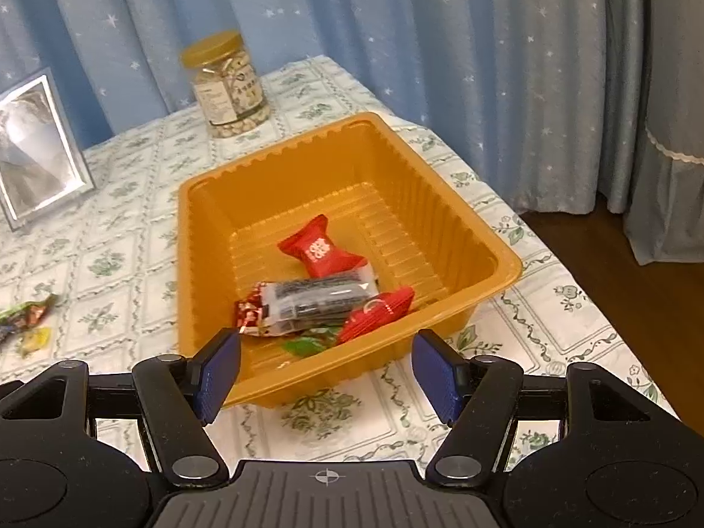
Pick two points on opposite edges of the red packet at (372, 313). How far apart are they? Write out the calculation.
Real size ≈ 4.7 cm
Edge pixels: (342, 327), (413, 296)
Size in pixels = √((413 - 342)² + (327 - 296)²) = 77 px
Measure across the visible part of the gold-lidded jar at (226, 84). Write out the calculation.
Real size ≈ 9.3 cm
Edge pixels: (196, 97), (255, 72)
Size in pixels = √((255 - 196)² + (97 - 72)²) = 64 px
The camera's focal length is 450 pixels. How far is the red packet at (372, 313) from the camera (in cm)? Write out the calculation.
Distance = focal length × real size / size in pixels = 450 × 4.7 / 77 = 27.5 cm
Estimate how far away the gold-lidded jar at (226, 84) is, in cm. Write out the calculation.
Distance = focal length × real size / size in pixels = 450 × 9.3 / 64 = 65.4 cm
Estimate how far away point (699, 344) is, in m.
0.889
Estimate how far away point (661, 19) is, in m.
0.792
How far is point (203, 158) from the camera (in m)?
0.619
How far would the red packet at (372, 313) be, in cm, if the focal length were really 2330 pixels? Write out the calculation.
Distance = focal length × real size / size in pixels = 2330 × 4.7 / 77 = 142.2 cm
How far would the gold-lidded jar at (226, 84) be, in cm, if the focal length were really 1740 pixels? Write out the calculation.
Distance = focal length × real size / size in pixels = 1740 × 9.3 / 64 = 252.8 cm
